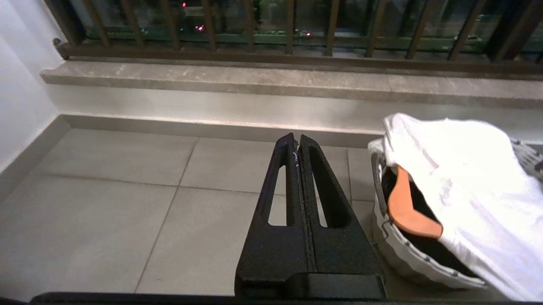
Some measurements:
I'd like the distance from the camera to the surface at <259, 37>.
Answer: Around 899 millimetres.
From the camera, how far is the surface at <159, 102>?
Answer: Around 1021 millimetres.
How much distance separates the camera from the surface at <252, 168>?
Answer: 1001 millimetres or so.
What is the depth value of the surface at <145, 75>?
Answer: 929 millimetres or so.
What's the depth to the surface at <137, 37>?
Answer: I'd say 907 millimetres.
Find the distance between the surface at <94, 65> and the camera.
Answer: Around 975 millimetres.
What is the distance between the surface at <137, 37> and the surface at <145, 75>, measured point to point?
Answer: That's roughly 119 millimetres.
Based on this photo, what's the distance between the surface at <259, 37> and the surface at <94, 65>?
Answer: About 595 millimetres, straight-line.
